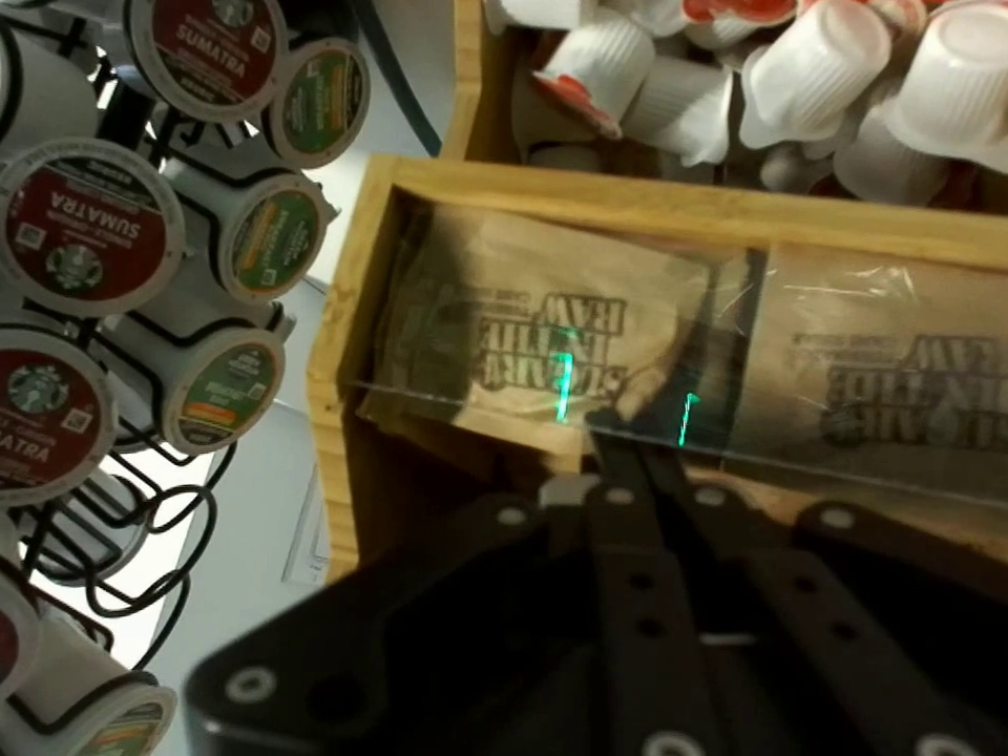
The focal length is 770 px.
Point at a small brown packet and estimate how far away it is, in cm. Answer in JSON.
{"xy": [922, 363], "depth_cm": 14.6}
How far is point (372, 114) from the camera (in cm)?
36.3
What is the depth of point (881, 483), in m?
0.148
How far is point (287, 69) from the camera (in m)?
0.262
